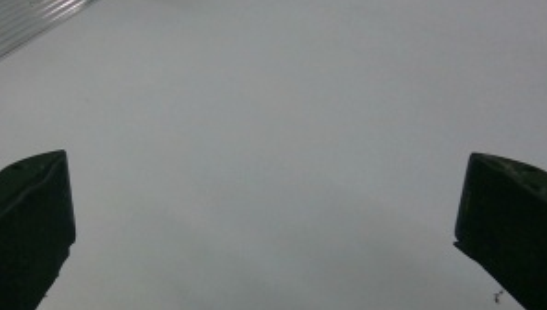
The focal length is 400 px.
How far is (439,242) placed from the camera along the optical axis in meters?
0.173

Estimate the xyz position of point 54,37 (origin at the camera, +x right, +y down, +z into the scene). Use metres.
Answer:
(-0.163, -0.087, 0.277)

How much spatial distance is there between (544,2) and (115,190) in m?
0.288

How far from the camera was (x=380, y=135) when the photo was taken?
0.684ft

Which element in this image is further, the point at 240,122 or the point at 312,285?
the point at 240,122

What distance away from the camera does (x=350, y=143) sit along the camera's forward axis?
8.13 inches

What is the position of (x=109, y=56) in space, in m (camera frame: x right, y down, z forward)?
(-0.112, -0.067, 0.260)

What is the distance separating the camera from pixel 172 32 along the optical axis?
0.274m

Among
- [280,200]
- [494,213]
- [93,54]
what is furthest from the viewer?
[93,54]

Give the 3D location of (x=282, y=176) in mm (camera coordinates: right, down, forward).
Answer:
(4, 10, 195)

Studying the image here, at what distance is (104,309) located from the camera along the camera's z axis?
15.6 cm

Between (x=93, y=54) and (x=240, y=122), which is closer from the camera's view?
(x=240, y=122)

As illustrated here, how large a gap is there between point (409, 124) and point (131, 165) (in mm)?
144

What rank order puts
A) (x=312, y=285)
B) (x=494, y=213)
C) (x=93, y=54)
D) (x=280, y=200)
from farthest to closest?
(x=93, y=54) > (x=280, y=200) > (x=312, y=285) > (x=494, y=213)

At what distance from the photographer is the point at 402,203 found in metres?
0.184

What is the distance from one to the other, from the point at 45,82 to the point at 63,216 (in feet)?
0.692

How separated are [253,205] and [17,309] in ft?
0.419

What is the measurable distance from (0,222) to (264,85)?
0.188 m

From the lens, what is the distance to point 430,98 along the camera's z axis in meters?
0.224

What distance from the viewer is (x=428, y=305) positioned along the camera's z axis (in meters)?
0.157

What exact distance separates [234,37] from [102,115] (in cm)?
10.2

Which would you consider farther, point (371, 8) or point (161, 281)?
point (371, 8)

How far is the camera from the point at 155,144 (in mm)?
210
